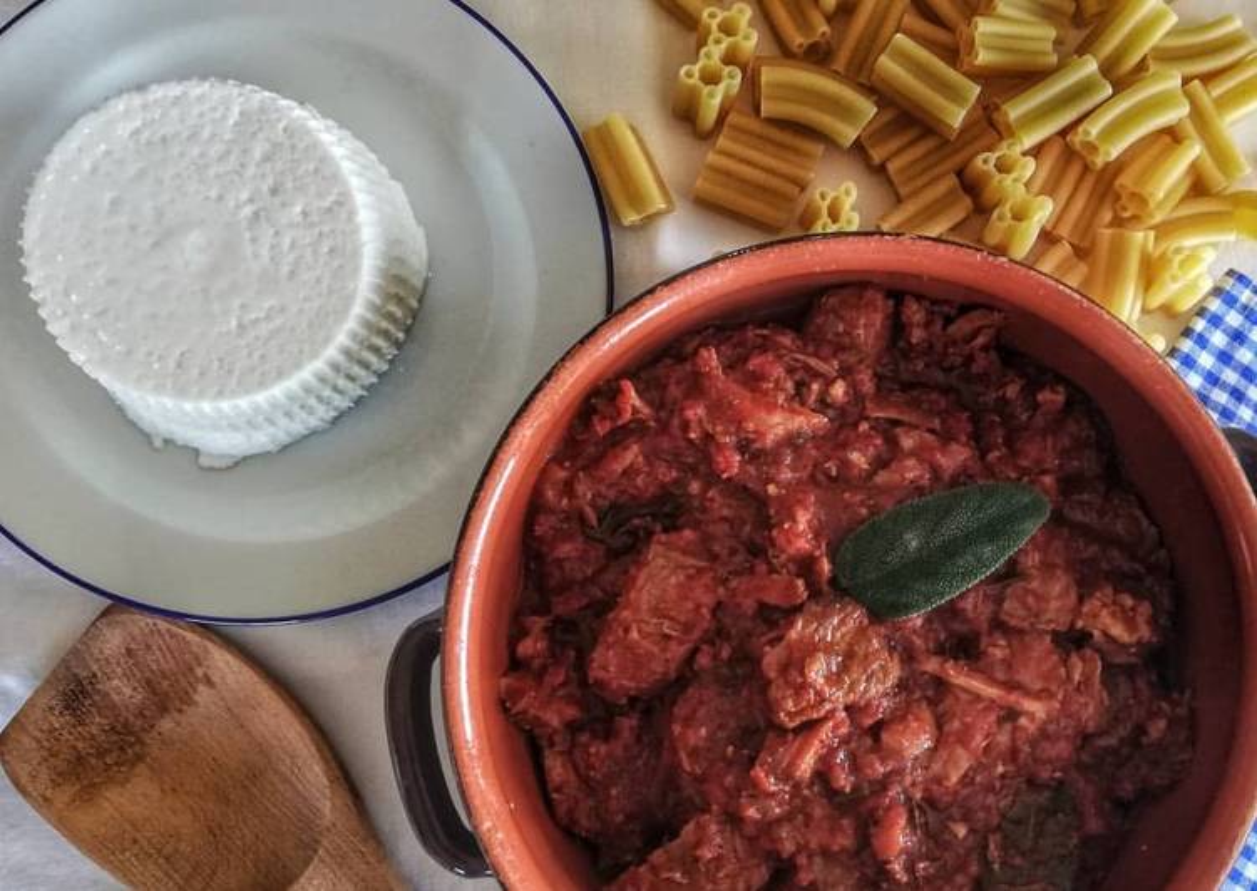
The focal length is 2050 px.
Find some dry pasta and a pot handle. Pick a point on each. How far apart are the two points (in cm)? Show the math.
Dry pasta: pixel (757, 169), depth ≈ 71.1 cm
Pot handle: pixel (425, 754), depth ≈ 65.8 cm
Offset in the image plane ≈ 22.4 cm
Depth offset = 71.1 - 65.8 = 5.3 cm
Total distance = sqrt(offset in the image plane^2 + depth offset^2) = sqrt(22.4^2 + 5.3^2) = 23.0 cm
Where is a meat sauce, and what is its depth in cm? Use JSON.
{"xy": [792, 669], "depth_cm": 57.6}
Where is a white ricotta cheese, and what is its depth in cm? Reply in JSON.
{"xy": [223, 262], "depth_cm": 68.8}
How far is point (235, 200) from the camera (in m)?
0.689
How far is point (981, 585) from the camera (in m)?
0.596
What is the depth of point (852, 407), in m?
0.607
